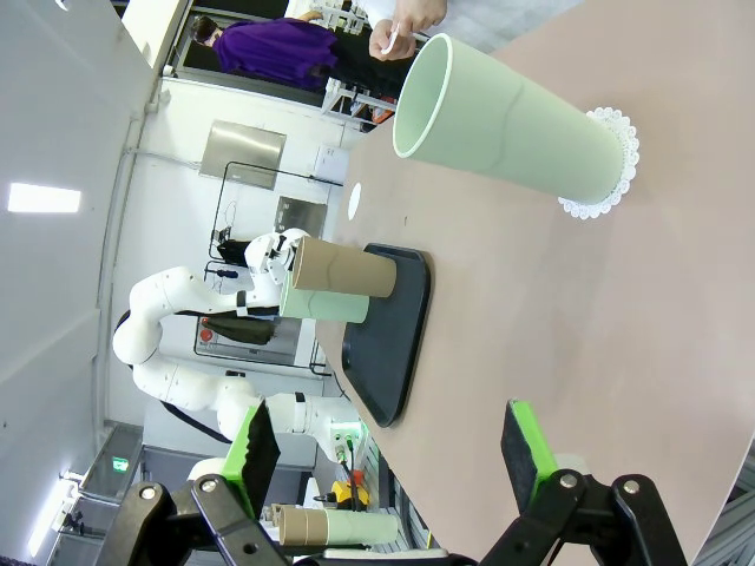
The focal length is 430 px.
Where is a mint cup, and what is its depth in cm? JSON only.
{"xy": [470, 114], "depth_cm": 22.6}
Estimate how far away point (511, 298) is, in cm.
39.5
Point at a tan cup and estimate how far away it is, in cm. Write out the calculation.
Position in the image: (326, 265)
Edges: (295, 262), (395, 272)
Span in pixels = √((395 - 295)² + (272 - 262)²) = 100 px
True span ≈ 16.2 cm
Depth = focal length · true span / span in pixels = 430 · 16.2 / 100 = 69.7 cm
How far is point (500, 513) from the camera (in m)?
0.343
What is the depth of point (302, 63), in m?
2.174
